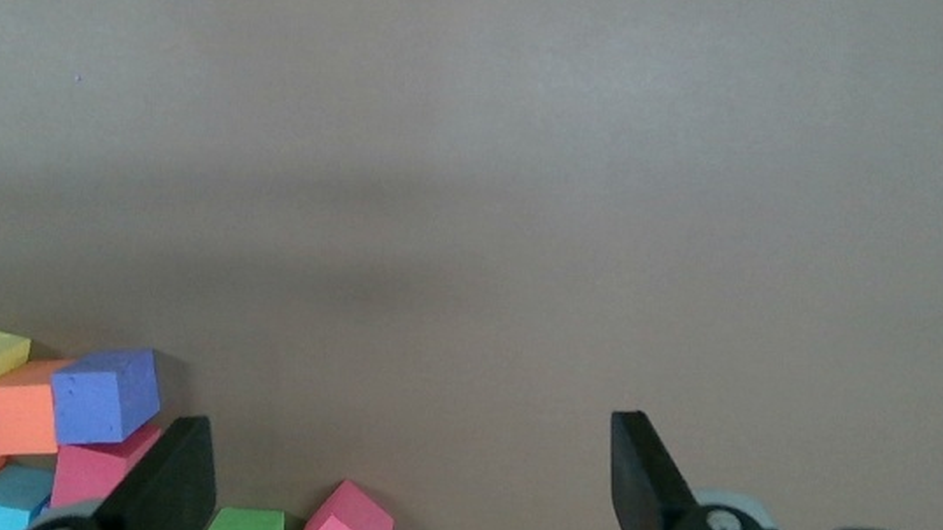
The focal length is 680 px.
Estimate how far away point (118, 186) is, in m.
0.61
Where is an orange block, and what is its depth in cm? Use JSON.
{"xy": [20, 399], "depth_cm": 55.8}
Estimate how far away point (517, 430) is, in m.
0.61
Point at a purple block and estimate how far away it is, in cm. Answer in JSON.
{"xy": [106, 395], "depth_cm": 55.3}
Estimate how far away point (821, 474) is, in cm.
59.5
